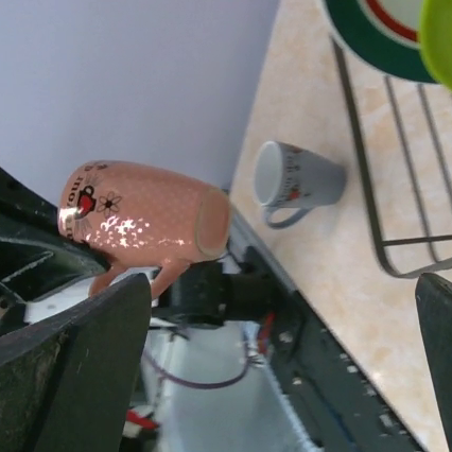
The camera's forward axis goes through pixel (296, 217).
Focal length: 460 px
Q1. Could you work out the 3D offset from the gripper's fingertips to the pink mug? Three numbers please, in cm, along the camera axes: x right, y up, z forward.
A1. (-7.9, 2.1, 11.3)

